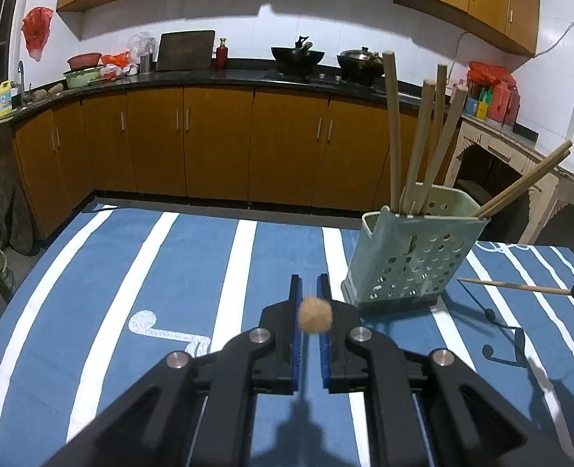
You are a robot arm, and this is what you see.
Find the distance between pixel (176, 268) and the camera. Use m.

Maybe 0.323 m.

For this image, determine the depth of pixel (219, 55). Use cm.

The camera is 146.7 cm from pixel (219, 55).

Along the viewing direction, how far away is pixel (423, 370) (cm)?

Estimated at 6.7 cm.

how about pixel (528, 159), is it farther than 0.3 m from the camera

Yep

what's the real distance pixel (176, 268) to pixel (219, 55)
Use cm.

Somewhere around 171.0 cm.

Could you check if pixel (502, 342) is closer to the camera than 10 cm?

Nope

